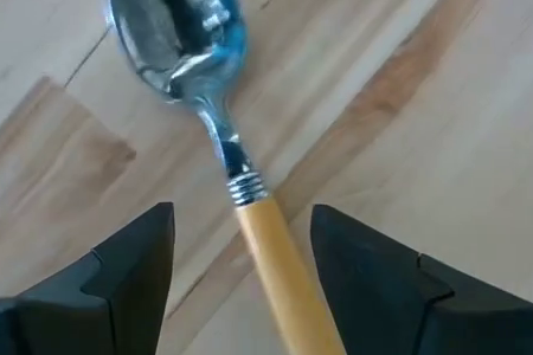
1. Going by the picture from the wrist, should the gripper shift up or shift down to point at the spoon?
Nudge it up.
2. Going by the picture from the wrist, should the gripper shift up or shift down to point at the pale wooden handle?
Nudge it down.
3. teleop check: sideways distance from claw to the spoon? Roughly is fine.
1 inch left, more or less.
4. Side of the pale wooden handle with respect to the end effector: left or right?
Should be right.
